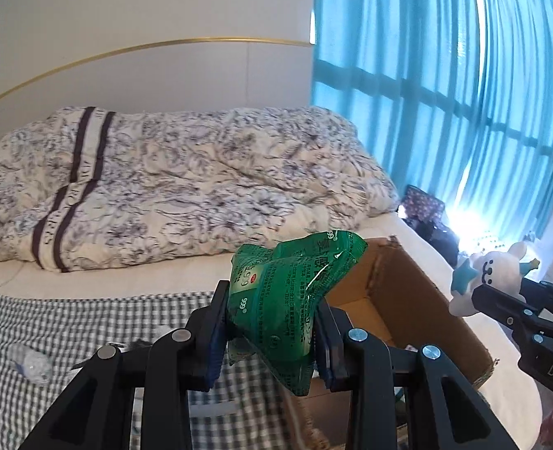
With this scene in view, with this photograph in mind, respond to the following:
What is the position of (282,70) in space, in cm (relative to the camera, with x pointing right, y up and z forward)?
(3.5, 76.7, 109.2)

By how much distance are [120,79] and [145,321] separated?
1134 mm

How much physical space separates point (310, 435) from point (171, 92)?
1.289 m

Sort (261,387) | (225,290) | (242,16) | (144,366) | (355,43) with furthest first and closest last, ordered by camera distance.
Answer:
(355,43) > (242,16) > (261,387) > (225,290) > (144,366)

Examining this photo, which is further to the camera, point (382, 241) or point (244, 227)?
point (244, 227)

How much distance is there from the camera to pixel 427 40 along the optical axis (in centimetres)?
114.2

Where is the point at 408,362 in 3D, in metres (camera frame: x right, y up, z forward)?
(0.043, -0.044, 0.065)

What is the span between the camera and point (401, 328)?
36.1 centimetres

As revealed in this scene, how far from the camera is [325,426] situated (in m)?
0.258

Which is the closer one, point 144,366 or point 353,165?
point 144,366

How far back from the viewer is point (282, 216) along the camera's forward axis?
0.584 m

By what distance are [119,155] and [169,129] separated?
8.27 inches

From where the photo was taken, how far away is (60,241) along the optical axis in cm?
47.2

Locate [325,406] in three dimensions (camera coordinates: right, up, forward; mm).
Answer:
(72, -254, 284)

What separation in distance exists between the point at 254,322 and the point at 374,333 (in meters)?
0.387

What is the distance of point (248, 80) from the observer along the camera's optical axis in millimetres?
1086

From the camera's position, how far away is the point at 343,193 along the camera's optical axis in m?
0.610

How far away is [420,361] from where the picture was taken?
2.38 inches

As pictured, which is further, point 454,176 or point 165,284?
point 454,176

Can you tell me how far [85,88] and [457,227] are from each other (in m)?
2.723

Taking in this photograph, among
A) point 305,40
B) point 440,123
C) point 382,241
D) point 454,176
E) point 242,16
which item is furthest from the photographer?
point 454,176

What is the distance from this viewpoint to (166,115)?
86.1 cm

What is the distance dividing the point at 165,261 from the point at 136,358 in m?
0.526
